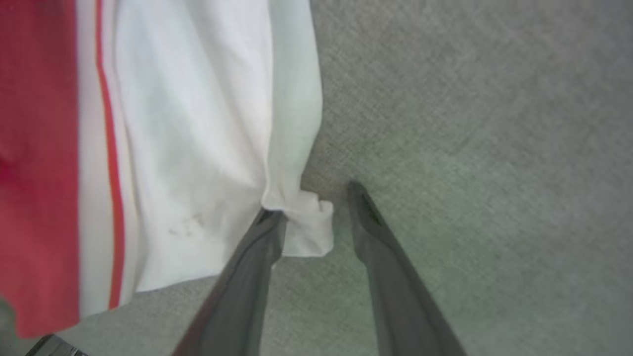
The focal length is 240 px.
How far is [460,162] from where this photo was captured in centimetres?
7.9

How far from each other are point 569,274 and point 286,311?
0.389 feet

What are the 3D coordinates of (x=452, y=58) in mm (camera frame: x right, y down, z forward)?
(39, -34, 68)

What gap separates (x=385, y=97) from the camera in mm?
74

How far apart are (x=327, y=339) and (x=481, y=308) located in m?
0.067

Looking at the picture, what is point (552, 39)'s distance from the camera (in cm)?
6.5

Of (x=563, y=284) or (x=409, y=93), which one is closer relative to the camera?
(x=409, y=93)

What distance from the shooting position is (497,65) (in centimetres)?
6.8

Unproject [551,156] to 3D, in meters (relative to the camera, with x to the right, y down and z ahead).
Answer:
(0.078, -0.006, 0.077)

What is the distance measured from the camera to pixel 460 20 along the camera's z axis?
65 mm

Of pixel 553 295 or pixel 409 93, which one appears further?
pixel 553 295

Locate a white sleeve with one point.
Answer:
(197, 123)

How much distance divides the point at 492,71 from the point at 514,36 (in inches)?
0.43

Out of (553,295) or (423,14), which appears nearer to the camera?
(423,14)

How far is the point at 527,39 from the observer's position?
65mm

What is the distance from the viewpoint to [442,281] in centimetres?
9.3

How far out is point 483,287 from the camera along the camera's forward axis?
0.094m
